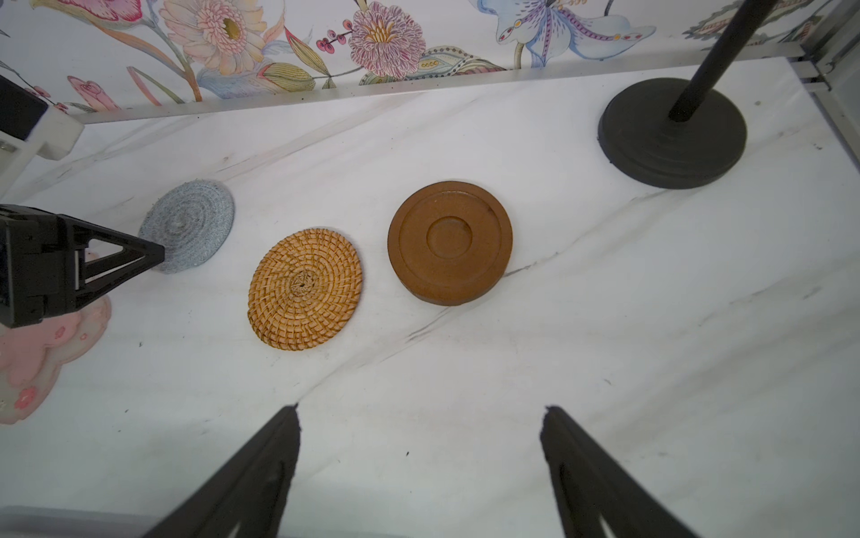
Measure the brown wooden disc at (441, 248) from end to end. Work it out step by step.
True size ≈ 10.7 cm
Edge pixels: (399, 277), (502, 207)
Size in the image = √((502 − 399)² + (277 − 207)²) = 125 px
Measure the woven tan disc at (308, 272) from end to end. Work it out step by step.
True size ≈ 10.5 cm
Edge pixels: (290, 349), (320, 228)
Size in the image = √((320 − 290)² + (349 − 228)²) = 125 px
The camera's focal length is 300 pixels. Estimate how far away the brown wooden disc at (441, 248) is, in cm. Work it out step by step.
Distance from the camera = focal length × true size ÷ size in the image = 300 × 10.7 ÷ 125 = 25.7 cm
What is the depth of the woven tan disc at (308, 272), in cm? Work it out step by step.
Distance from the camera = focal length × true size ÷ size in the image = 300 × 10.5 ÷ 125 = 25.2 cm
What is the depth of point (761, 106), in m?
0.278
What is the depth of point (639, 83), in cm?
29.1
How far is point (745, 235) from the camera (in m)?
0.236
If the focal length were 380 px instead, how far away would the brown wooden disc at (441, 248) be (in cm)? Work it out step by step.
Distance from the camera = focal length × true size ÷ size in the image = 380 × 10.7 ÷ 125 = 32.5 cm
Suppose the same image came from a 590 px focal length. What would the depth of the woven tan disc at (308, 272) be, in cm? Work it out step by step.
Distance from the camera = focal length × true size ÷ size in the image = 590 × 10.5 ÷ 125 = 49.6 cm
